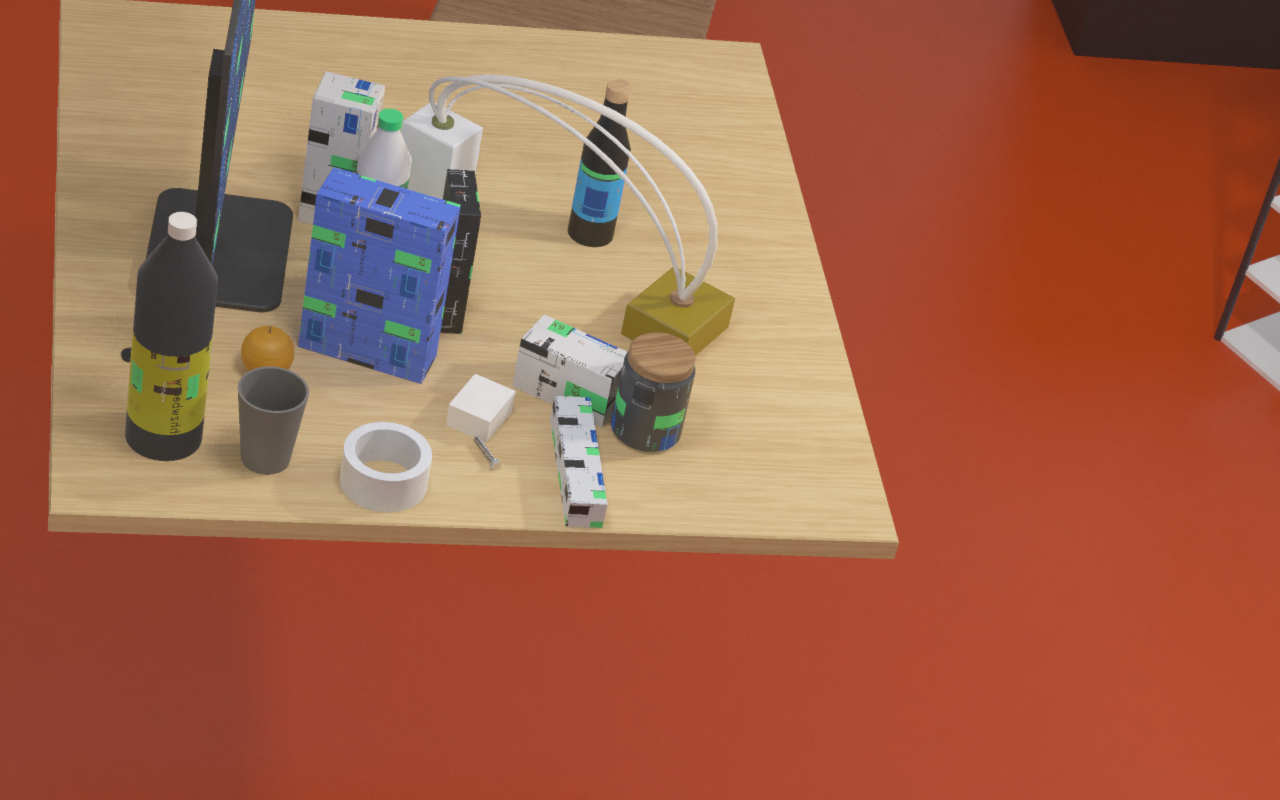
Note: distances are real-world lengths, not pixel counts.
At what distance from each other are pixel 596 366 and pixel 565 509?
0.655ft

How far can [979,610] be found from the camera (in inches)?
189.55

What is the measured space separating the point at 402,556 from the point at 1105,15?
83.39 inches

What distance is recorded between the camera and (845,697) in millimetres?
4616

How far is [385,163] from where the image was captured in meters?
3.74

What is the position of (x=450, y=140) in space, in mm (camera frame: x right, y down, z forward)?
(-238, -325, 3863)

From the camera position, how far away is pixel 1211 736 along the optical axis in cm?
468.3

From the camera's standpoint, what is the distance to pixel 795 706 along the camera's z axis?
4584mm

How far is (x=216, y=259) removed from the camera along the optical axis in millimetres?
3782

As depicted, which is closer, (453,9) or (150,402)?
(150,402)

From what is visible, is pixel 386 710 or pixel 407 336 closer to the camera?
pixel 407 336

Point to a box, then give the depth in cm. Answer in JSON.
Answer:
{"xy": [578, 462], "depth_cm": 356.1}

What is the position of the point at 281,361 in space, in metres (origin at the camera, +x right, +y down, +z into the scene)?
(-0.420, -0.045, 3.611)

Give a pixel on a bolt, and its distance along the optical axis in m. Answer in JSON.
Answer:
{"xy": [487, 454], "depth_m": 3.589}

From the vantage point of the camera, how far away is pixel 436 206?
11.707 feet

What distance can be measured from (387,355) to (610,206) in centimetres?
40.6

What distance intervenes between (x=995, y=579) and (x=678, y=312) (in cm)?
126.7

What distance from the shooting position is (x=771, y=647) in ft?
15.33

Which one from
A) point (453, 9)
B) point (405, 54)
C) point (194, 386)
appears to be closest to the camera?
point (194, 386)
